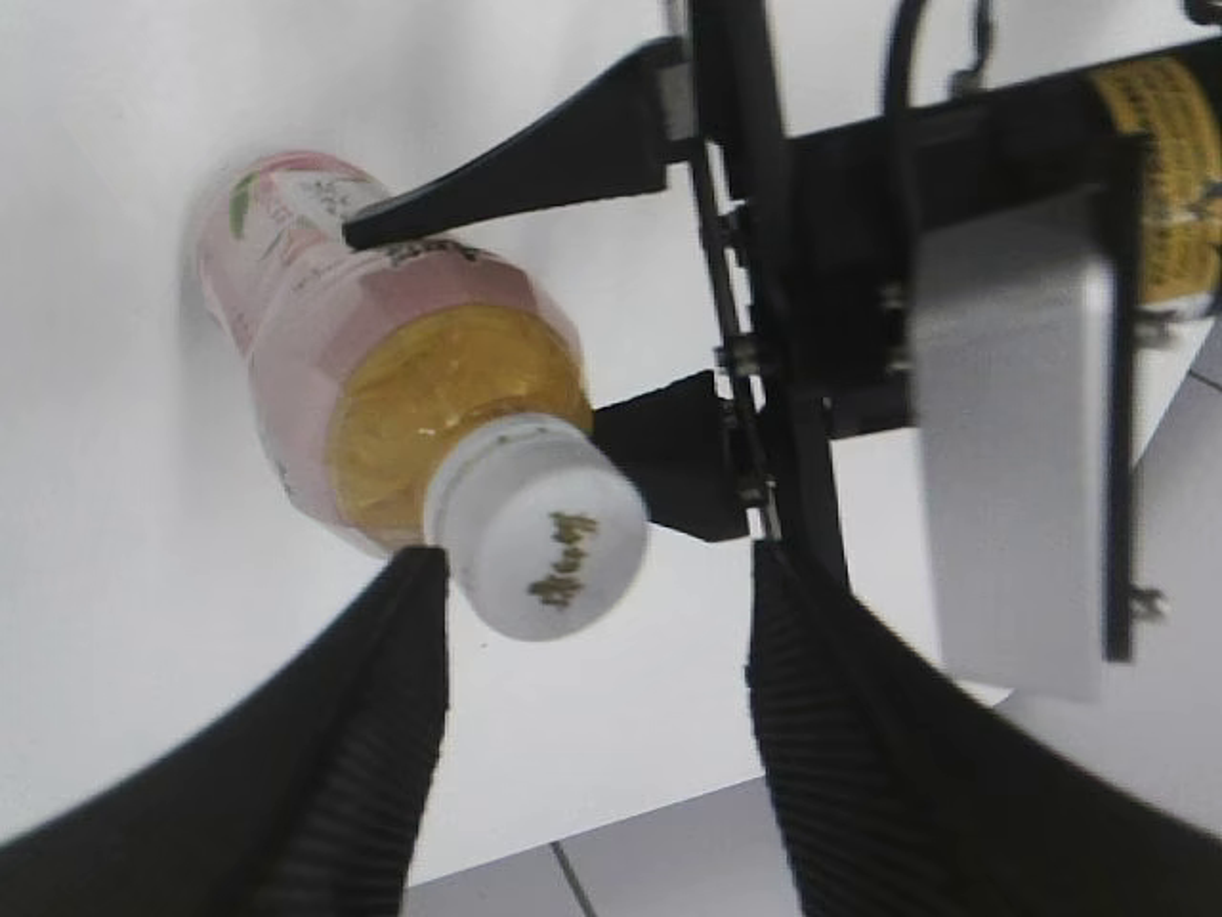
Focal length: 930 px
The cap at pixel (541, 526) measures 37 mm across.
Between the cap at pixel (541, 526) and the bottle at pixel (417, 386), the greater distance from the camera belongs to the bottle.
